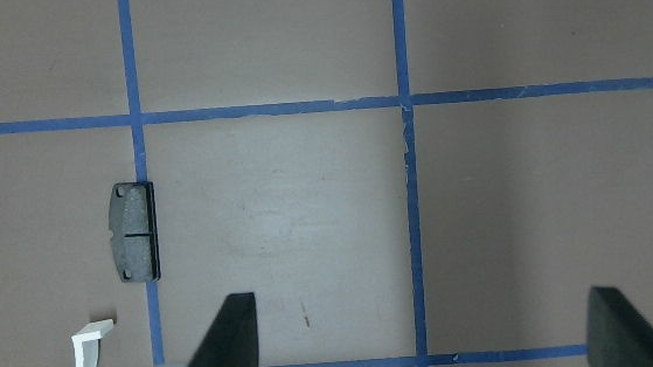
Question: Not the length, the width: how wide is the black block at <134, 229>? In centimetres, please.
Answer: 4 cm

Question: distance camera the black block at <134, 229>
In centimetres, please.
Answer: 48 cm

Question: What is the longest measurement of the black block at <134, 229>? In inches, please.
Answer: 3 in

